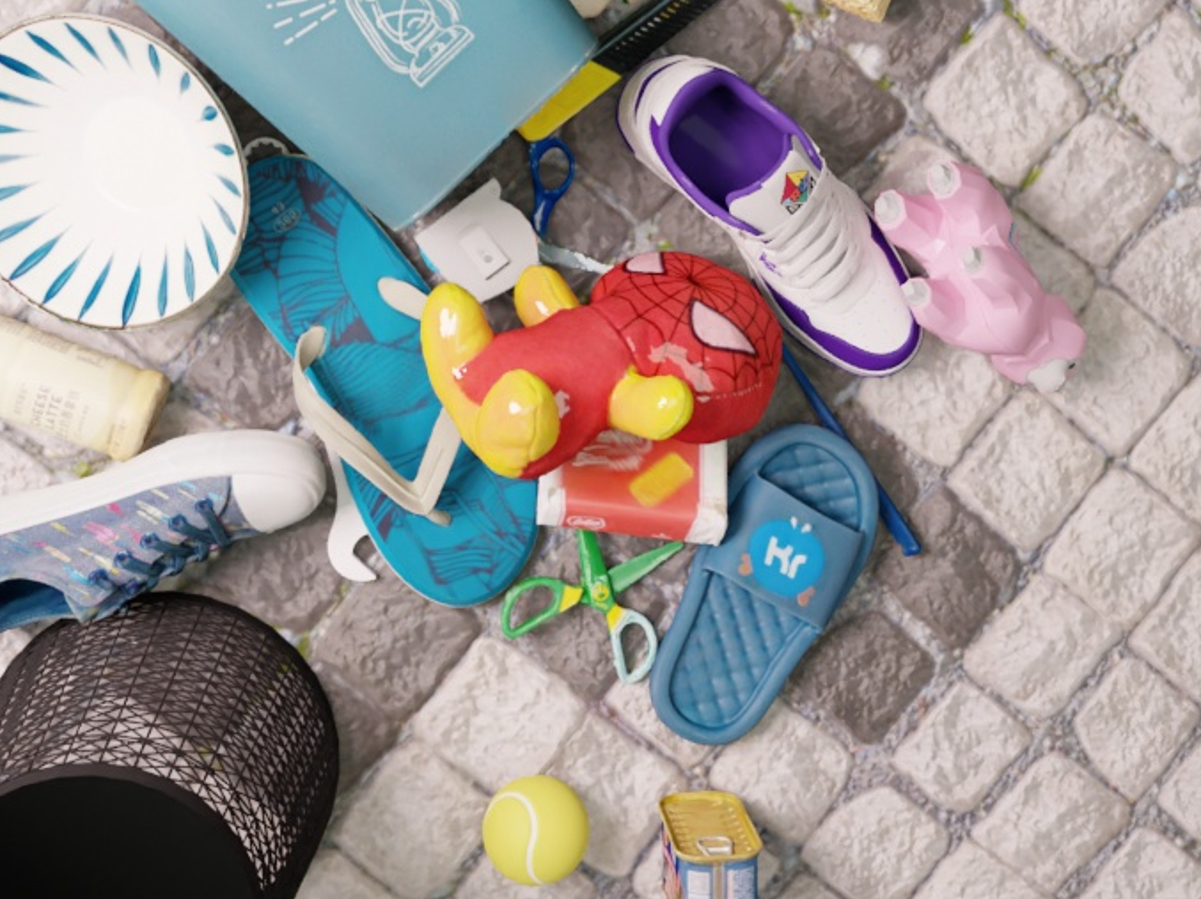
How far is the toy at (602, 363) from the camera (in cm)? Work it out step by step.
Edge pixels: (433, 391), (779, 325)
Actual span parallel to the image plane ≈ 20.2 cm
Span in the image = √((779 − 433)² + (391 − 325)²) = 352 px
Focal length ≈ 1630 px
Depth = focal length × actual span / span in the image = 1630 × 20.2 / 352 = 93.5 cm
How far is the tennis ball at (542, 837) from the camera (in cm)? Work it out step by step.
Edge pixels: (535, 774), (535, 886)
Actual span parallel to the image plane ≈ 6.8 cm
Span in the image = 886 − 774 = 112 px
Depth = focal length × actual span / span in the image = 1630 × 6.8 / 112 = 99.0 cm
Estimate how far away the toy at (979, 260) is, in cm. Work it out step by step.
Edge pixels: (925, 169), (1058, 388)
Actual span parallel to the image plane ≈ 15.5 cm
Span in the image = √((1058 − 925)² + (388 − 169)²) = 256 px
Depth = focal length × actual span / span in the image = 1630 × 15.5 / 256 = 98.7 cm
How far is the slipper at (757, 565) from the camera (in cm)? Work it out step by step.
Edge pixels: (836, 433), (698, 742)
Actual span parallel to the image plane ≈ 20.8 cm
Span in the image = √((836 − 698)² + (742 − 433)²) = 338 px
Depth = focal length × actual span / span in the image = 1630 × 20.8 / 338 = 100.3 cm
